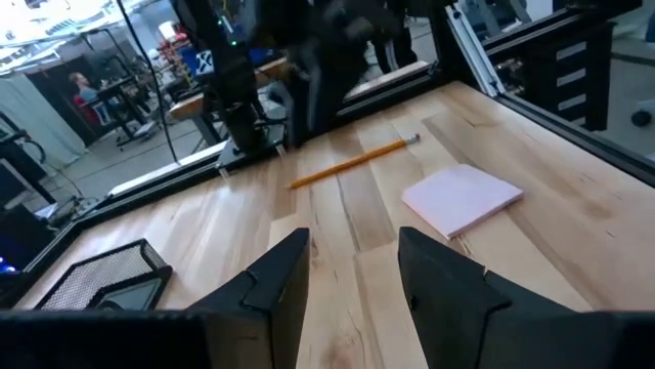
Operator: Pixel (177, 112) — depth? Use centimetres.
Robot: ~152.7 centimetres
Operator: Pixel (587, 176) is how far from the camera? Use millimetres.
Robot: ~269 millimetres
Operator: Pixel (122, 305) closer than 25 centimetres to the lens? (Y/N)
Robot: N
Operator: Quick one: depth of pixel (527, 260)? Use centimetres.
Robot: ~23.0 centimetres
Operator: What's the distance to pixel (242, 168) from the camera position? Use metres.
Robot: ~0.570 metres
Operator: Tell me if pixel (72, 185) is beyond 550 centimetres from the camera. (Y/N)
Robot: N
